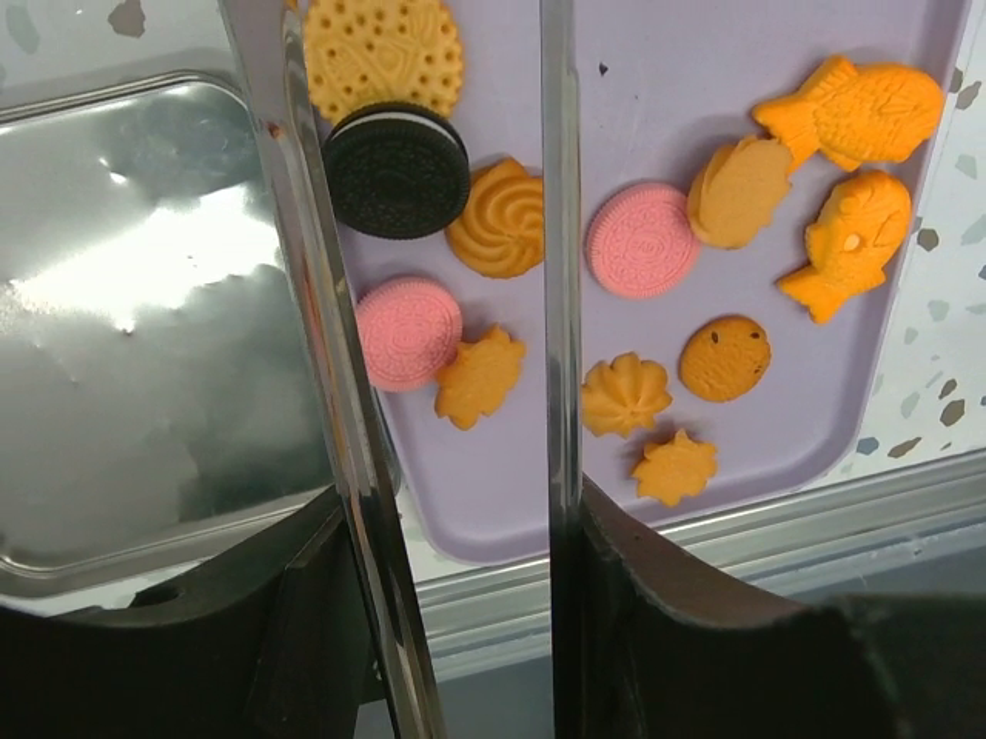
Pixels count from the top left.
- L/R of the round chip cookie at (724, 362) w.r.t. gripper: right
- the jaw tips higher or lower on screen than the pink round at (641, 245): lower
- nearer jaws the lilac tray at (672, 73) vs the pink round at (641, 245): pink round
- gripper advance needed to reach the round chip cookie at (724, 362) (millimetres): 96
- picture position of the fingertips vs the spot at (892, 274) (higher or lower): lower
